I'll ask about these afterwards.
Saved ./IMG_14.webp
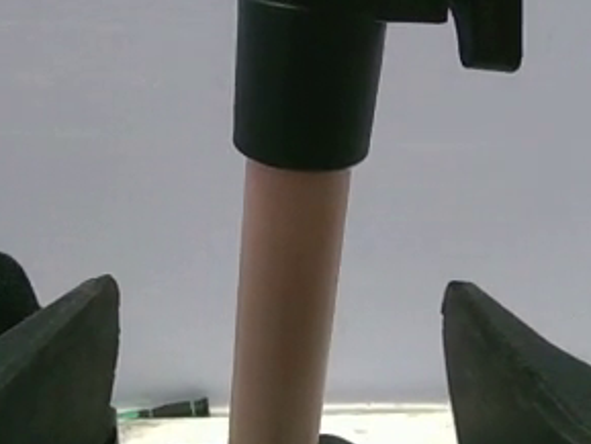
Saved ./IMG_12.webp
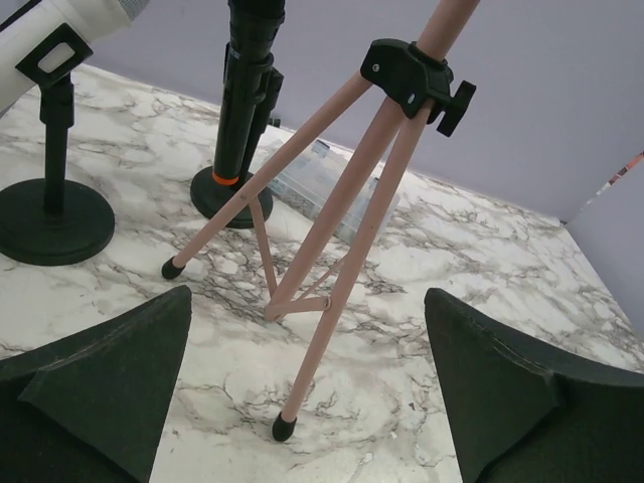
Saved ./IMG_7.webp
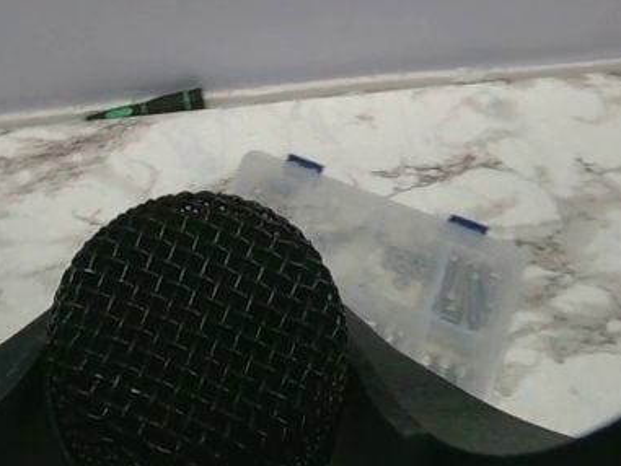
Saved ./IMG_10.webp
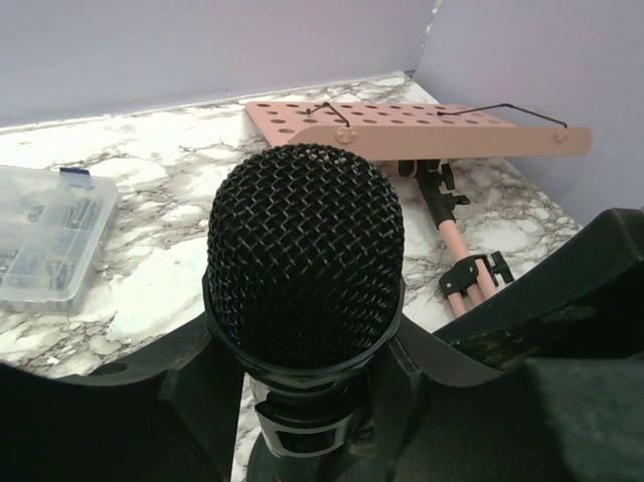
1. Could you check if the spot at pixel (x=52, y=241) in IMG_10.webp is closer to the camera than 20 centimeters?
No.
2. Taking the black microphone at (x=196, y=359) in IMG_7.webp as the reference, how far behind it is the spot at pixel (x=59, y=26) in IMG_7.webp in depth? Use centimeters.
31.5 centimeters.
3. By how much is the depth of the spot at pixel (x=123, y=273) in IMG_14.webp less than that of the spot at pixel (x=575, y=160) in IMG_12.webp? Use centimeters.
23.6 centimeters.
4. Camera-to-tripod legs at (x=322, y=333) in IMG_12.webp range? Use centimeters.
30.7 centimeters.
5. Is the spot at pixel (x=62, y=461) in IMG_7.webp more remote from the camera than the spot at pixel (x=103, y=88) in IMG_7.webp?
No.
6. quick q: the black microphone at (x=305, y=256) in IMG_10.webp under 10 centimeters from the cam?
Yes.
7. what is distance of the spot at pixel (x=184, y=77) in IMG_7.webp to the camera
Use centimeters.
49.4 centimeters.
